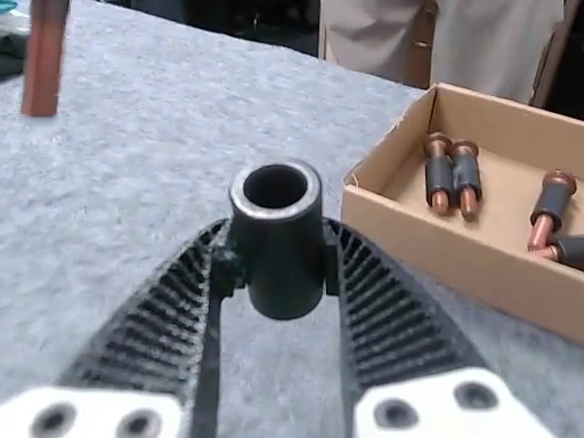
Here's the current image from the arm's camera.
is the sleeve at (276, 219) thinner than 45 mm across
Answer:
yes
